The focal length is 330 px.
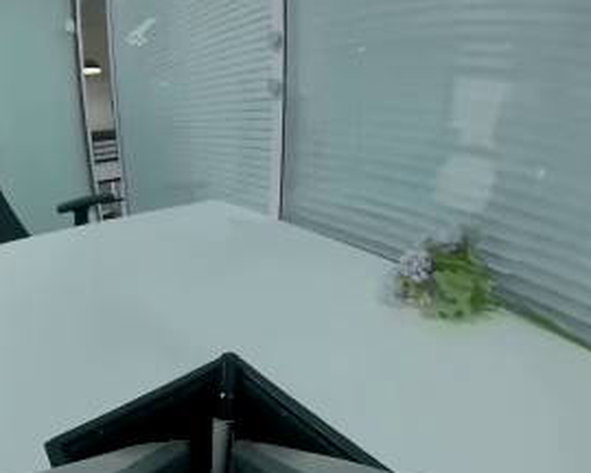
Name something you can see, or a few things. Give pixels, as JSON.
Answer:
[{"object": "pen holder", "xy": [149, 428]}]

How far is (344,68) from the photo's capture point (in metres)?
0.565

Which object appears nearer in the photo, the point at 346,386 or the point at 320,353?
the point at 346,386

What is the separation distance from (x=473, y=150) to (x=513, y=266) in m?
0.166

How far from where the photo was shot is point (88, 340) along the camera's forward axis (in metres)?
0.294

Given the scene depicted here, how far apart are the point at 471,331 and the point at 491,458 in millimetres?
185

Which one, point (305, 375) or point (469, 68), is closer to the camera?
point (305, 375)

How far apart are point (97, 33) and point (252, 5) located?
187.6 centimetres

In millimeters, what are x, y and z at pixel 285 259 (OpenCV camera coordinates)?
(-15, 37, 538)

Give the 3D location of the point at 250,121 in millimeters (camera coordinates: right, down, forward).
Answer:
(-98, -268, 753)

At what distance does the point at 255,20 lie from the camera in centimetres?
67.0

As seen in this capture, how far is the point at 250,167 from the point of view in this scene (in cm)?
78.9

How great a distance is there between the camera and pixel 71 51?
1.760m

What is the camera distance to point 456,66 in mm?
441

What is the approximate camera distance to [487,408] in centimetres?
26.7

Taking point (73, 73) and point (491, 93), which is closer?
point (491, 93)

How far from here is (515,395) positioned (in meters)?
0.285

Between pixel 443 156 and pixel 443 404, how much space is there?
0.348 metres
